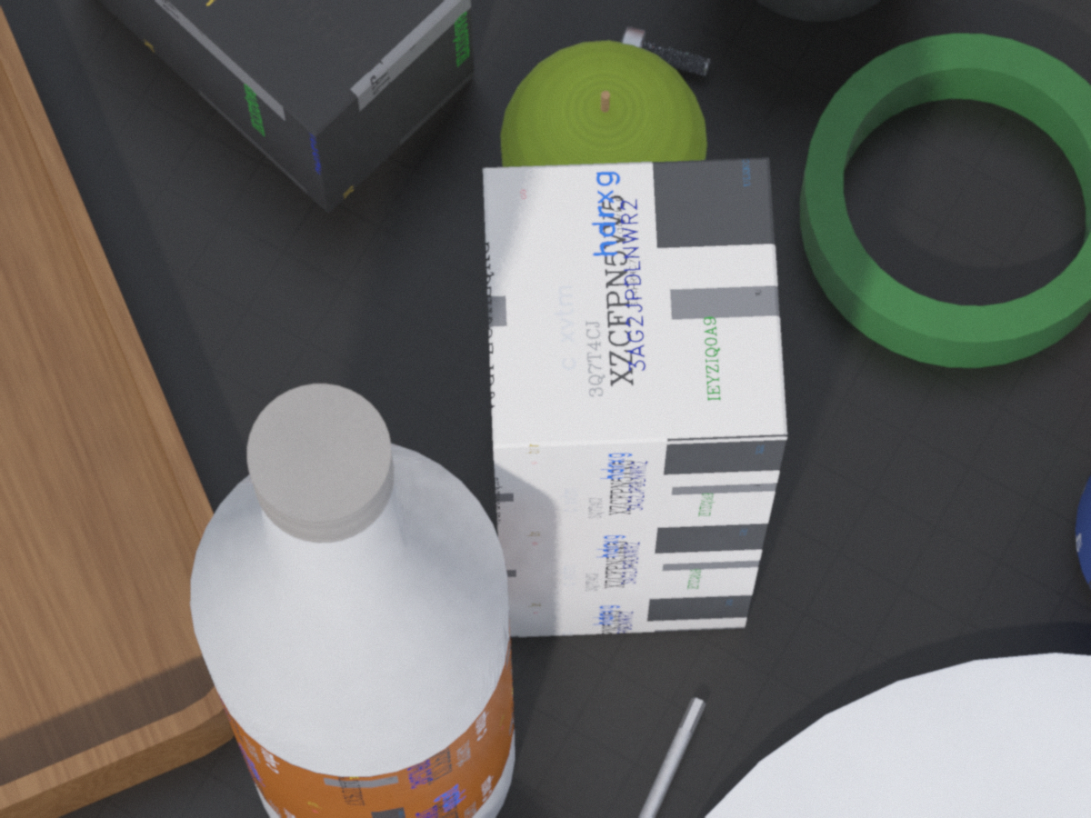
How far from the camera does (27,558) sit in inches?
40.55

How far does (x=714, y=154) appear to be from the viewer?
1.07 meters

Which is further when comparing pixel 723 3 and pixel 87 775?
pixel 723 3

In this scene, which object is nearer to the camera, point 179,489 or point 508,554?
point 508,554

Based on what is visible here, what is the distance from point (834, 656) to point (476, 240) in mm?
167

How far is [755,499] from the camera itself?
894 millimetres

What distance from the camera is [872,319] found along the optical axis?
1038mm

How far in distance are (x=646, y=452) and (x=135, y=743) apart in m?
0.21

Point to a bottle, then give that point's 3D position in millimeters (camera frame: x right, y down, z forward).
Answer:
(357,622), at (-42, 48, 791)

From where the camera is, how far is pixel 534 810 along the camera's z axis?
3.315 ft

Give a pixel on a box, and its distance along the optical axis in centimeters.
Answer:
(633,391), 84.5 centimeters

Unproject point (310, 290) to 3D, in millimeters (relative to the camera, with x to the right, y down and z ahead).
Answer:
(-71, -36, 1058)

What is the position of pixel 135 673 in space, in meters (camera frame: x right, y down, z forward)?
(-0.119, 0.077, 1.020)

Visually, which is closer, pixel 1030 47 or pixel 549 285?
pixel 549 285

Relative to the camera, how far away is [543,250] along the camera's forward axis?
85.6cm

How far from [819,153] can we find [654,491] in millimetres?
197

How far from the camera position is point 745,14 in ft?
3.56

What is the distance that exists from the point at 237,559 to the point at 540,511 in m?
0.11

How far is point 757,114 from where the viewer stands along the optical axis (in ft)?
3.53
